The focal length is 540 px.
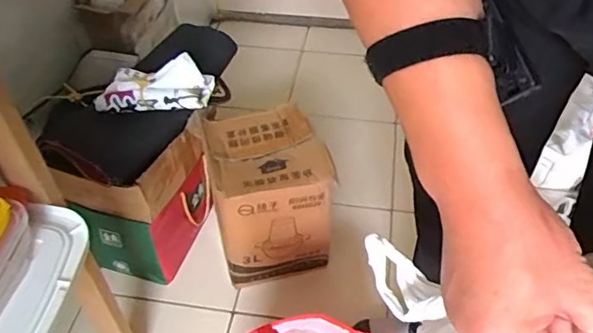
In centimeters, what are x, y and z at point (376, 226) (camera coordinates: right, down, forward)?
(18.3, 13.7, 122.9)

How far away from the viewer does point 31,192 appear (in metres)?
0.63

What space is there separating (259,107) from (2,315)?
111.4cm

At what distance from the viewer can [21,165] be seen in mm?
606

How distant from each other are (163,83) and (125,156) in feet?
0.48

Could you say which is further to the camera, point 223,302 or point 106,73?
point 106,73

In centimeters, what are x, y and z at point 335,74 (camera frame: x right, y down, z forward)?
(12.3, -28.7, 168.1)

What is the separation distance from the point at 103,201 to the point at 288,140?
1.159ft

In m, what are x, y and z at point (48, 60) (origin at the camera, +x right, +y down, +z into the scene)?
(-0.676, -0.289, 1.476)

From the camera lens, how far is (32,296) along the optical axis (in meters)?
0.58

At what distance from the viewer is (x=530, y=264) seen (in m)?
0.31

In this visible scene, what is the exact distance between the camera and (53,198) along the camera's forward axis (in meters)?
0.64

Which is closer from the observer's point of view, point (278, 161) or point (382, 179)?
point (278, 161)

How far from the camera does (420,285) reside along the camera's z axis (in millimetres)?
460

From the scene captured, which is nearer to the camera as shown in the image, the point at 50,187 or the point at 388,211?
the point at 50,187

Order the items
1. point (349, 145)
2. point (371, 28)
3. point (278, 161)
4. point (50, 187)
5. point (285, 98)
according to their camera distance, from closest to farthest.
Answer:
point (371, 28) → point (50, 187) → point (278, 161) → point (349, 145) → point (285, 98)

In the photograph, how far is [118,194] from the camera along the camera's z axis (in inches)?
36.86

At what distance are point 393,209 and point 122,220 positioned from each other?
0.60 m

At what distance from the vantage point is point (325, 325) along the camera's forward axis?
80.1cm

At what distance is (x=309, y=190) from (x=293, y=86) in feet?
2.54

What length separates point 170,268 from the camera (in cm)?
112.8

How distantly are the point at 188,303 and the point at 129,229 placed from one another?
0.20 m

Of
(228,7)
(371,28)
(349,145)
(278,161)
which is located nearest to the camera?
(371,28)
